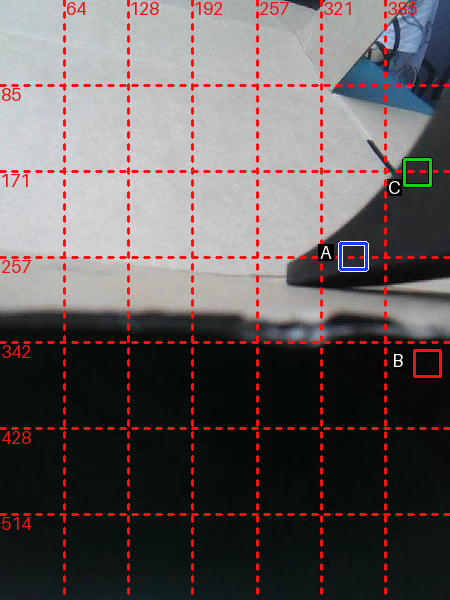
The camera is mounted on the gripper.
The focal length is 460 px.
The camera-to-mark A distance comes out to 85 mm.
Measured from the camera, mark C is 65 mm away.
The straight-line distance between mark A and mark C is 22 mm.
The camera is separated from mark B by 63 mm.
